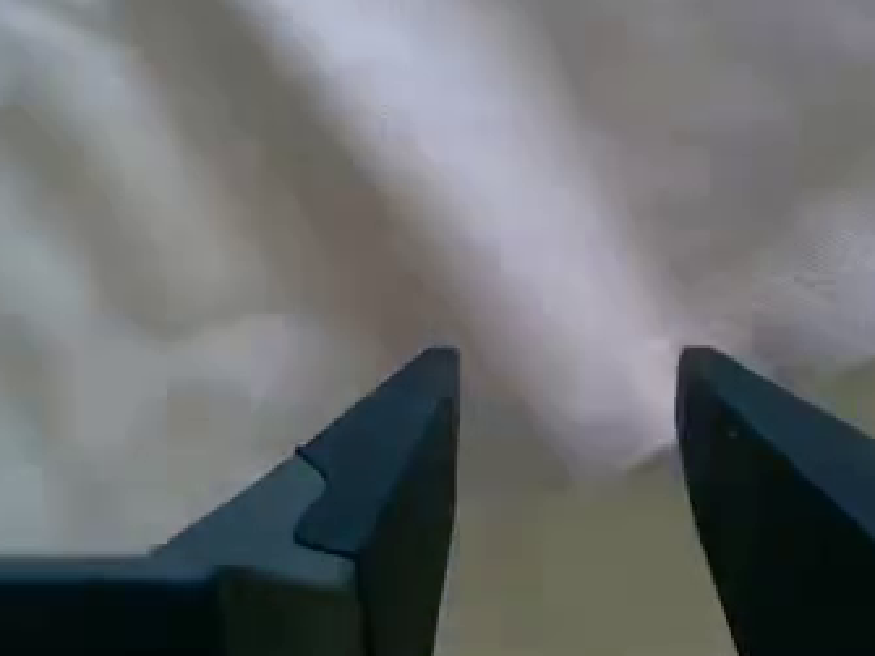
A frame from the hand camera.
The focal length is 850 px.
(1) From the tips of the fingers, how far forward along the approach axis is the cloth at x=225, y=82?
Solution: 6.6 cm
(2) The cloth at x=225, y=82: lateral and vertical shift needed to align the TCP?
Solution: left: 6.3 cm, then up: 2.7 cm
